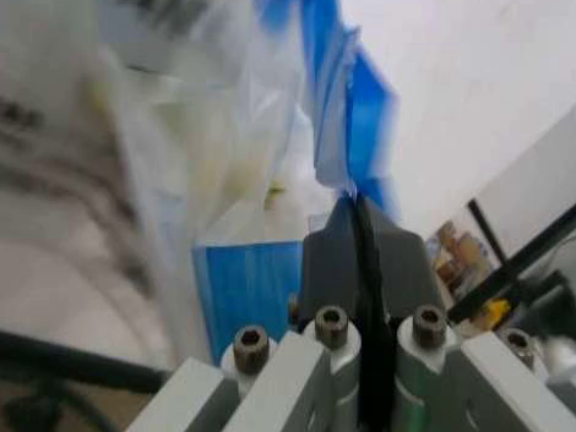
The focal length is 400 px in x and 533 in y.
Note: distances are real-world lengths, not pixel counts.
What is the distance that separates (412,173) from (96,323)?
0.468m

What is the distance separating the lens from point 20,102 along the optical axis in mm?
334

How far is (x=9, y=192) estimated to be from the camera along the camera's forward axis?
39.2 centimetres

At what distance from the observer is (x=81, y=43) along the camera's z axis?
1.049 feet

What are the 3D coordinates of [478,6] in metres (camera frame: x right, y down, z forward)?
(0.221, -0.182, 0.442)

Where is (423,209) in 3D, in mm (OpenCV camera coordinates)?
(226, -7, 640)

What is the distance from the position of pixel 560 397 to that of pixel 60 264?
0.505 m

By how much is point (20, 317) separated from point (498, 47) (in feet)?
2.109

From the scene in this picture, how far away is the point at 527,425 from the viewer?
5.8cm

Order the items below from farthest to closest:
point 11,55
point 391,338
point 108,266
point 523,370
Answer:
point 108,266
point 11,55
point 391,338
point 523,370

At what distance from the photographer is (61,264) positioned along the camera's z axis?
47.0 centimetres

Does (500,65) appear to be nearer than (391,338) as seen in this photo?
No

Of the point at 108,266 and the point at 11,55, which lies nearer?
the point at 11,55

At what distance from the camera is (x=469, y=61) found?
48.7 centimetres

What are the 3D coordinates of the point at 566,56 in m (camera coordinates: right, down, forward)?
(0.397, -0.170, 0.530)

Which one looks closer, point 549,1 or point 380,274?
point 380,274

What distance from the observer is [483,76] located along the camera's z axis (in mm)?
507

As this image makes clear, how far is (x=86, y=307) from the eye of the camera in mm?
523

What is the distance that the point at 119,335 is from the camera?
57.7cm

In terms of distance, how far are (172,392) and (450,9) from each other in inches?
18.11

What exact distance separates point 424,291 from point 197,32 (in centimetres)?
30.4

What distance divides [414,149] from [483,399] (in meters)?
0.512

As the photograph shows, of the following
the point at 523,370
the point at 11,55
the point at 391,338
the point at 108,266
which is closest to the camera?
the point at 523,370
